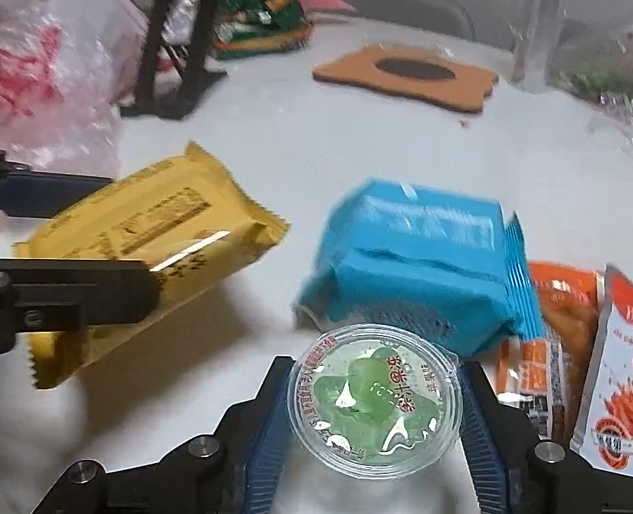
The camera is separated from the yellow snack packet at column 154, row 236 by 12.8 centimetres.
Of the blue packet at column 427, row 243 and point column 397, row 493, the more distant from the viewpoint is the blue packet at column 427, row 243.
Measured from the camera, point column 72, row 60 is 24.4 centimetres away.
In camera coordinates, point column 243, row 302 has a depth of 18.8 centimetres.
The camera sees point column 572, row 289 at a depth of 17.7 centimetres.
The distance from the camera to point column 314, row 247 comes out to 21.8 centimetres.
From the blue packet at column 427, row 243 to point column 459, row 451 it is 8.0 centimetres.
